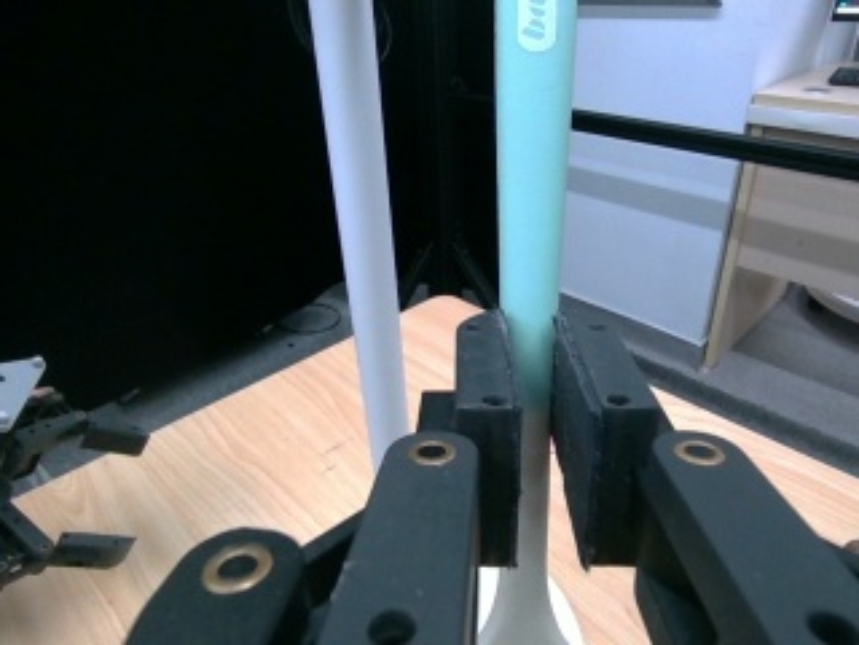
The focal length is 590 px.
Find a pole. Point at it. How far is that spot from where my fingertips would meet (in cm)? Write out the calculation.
Where the fingertips would meet: pixel (525, 356), depth: about 11.2 cm
Pole: pixel (361, 202), depth: about 19.6 cm
Forward = object depth - fingertip depth = 19.6 - 11.2 = 8.4 cm
Right of the fingertips: about -4.9 cm
Down from the fingertips: about -4.6 cm
Distance = sqrt(forward^2 + right^2 + down^2) = sqrt(8.4^2 + (-4.9)^2 + (-4.6)^2) = 10.8 cm
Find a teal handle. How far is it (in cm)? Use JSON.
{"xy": [532, 173], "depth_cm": 8.8}
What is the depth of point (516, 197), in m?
0.090
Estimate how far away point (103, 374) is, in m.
1.401
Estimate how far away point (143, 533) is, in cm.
45.8
